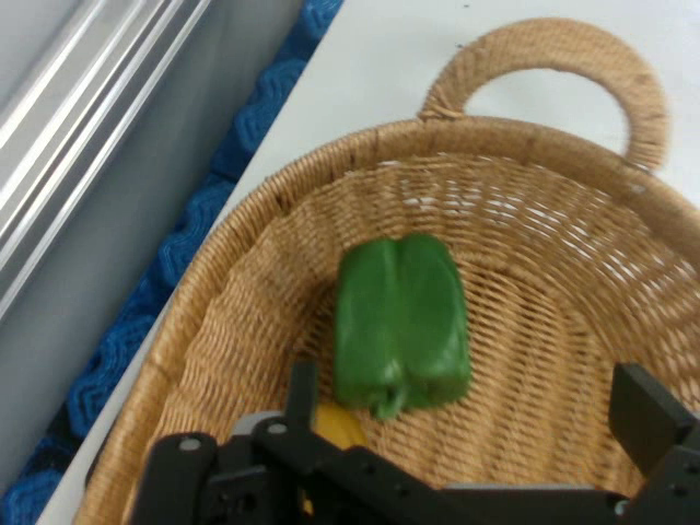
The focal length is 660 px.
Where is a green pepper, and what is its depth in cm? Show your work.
Location: (401, 322)
Opposite edges: (392, 240), (404, 410)
Apparent span = sqrt((404 - 392)^2 + (410 - 240)^2) = 170 px
Real span: about 8.0 cm
Depth = focal length * real span / apparent span = 660 * 8.0 / 170 = 31.1 cm
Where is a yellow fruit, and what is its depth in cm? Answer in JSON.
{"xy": [329, 428], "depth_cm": 29.0}
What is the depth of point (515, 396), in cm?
34.4
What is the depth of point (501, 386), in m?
0.346
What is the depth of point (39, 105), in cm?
45.8
